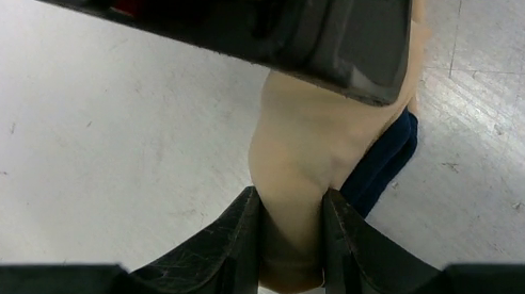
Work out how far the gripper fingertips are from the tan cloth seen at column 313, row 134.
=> 1.2 inches away.
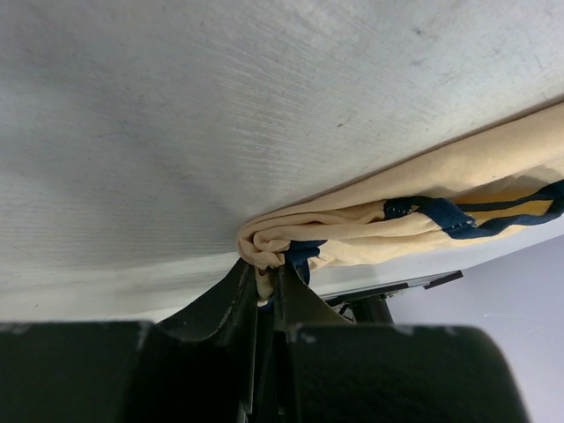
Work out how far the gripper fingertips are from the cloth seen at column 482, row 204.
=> 3.5 inches away.
